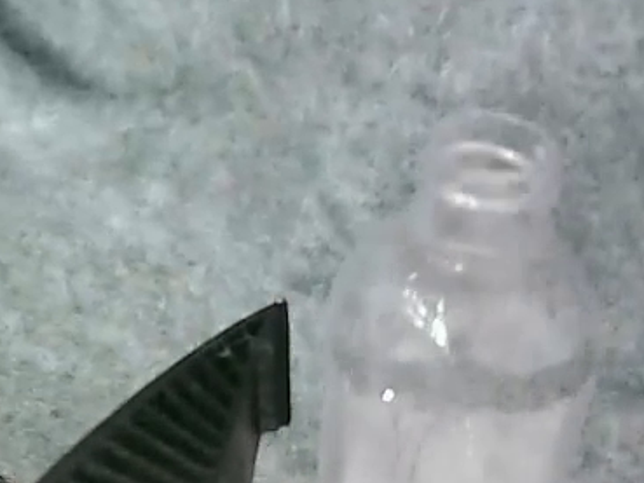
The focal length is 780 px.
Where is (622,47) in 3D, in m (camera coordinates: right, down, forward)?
(0.044, -0.029, 0.113)

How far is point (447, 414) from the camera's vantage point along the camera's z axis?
15.3 centimetres

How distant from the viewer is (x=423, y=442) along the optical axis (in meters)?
0.158

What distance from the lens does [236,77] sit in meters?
0.128

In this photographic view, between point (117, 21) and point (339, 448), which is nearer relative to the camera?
point (117, 21)

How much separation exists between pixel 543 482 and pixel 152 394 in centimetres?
9.0

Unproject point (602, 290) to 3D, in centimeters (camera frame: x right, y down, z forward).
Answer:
(4.9, 0.9, 13.6)

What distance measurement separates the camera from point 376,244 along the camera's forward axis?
0.140 meters

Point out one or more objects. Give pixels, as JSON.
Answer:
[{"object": "clear bottle", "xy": [463, 380]}]

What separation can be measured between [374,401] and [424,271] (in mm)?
31

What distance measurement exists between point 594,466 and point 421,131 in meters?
0.081

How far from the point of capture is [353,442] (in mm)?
164

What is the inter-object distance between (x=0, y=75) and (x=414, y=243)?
0.076 m

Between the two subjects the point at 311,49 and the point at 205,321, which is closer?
the point at 311,49

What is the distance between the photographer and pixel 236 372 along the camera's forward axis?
11.8 centimetres

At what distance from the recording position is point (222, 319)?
0.156m

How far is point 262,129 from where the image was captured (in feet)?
0.433
